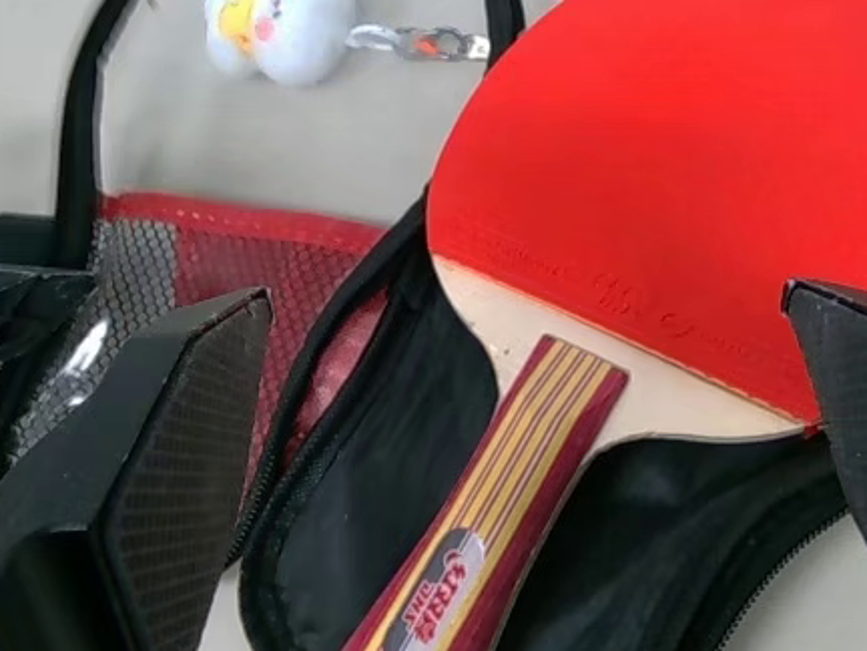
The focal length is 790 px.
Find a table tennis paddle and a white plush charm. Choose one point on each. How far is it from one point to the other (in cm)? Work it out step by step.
Table tennis paddle: at (574, 246), depth ≈ 23.6 cm
White plush charm: at (279, 19), depth ≈ 31.4 cm
Gap in the image plane ≈ 13.7 cm
Depth gap = 31.4 − 23.6 = 7.8 cm
Distance = √(gap in the image plane² + depth gap²) = √(13.7² + 7.8²) = 15.8 cm
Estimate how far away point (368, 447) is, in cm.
23.0
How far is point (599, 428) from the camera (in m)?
0.202
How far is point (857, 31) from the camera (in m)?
0.237
